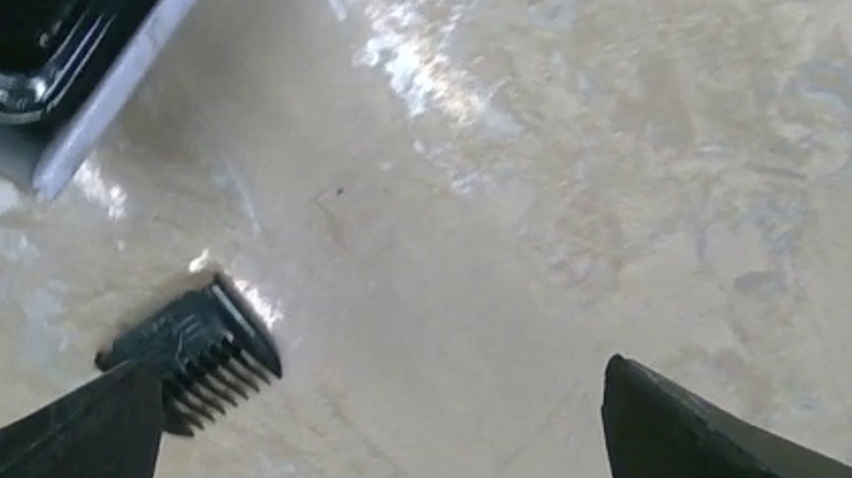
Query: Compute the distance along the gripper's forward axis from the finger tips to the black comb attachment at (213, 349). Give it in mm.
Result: 69 millimeters
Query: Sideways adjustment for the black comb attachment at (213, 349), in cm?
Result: left by 5.7 centimeters
